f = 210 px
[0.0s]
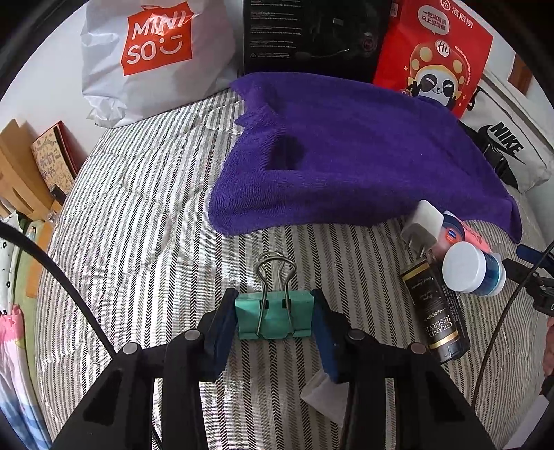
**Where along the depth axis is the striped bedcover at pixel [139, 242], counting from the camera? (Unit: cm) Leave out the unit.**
13.9

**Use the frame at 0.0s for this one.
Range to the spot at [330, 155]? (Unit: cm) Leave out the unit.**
17.9

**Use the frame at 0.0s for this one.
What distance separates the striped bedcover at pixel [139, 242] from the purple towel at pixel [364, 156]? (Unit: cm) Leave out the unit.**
21.3

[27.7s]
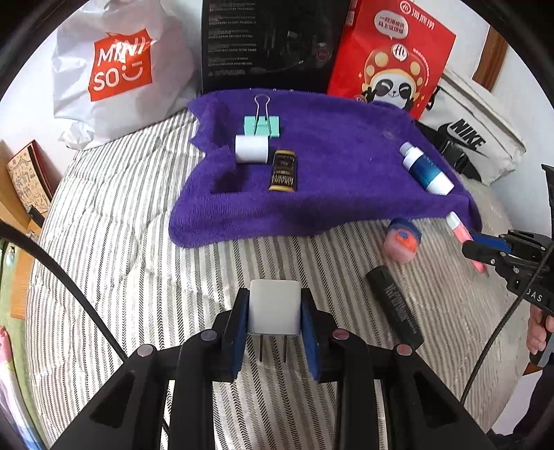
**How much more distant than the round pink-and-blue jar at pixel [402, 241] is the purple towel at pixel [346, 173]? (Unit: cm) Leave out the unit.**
5.3

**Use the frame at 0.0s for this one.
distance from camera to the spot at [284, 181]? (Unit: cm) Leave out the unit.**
12.0

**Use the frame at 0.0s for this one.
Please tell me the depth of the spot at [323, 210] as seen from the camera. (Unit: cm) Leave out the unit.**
13.7

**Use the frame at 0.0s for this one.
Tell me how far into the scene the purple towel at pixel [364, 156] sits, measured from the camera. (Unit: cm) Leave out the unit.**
18.3

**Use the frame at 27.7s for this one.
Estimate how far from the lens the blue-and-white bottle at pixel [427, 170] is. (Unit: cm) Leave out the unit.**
21.0

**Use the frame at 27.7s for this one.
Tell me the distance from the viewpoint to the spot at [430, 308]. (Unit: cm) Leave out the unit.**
15.3

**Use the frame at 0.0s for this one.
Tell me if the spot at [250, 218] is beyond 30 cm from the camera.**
no

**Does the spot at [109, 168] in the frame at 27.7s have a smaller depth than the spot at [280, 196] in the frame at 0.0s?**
no

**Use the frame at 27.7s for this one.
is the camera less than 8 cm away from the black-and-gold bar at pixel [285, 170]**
no

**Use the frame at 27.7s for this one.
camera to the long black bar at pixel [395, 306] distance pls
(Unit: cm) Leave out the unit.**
14.1

